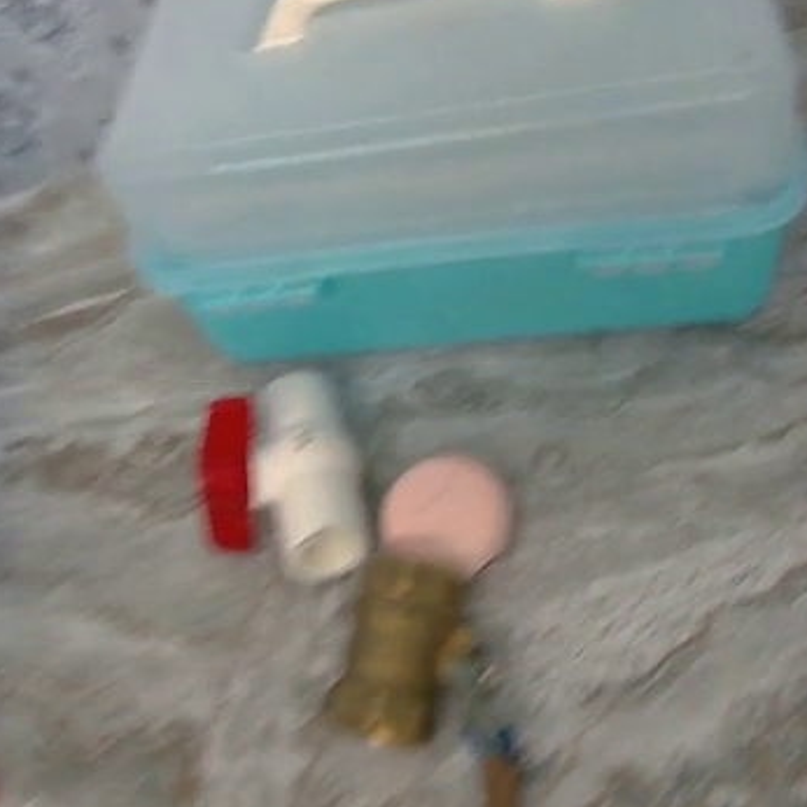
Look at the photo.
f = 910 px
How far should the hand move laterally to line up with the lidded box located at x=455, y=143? 0.8in to the right
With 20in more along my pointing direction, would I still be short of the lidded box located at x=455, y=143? no
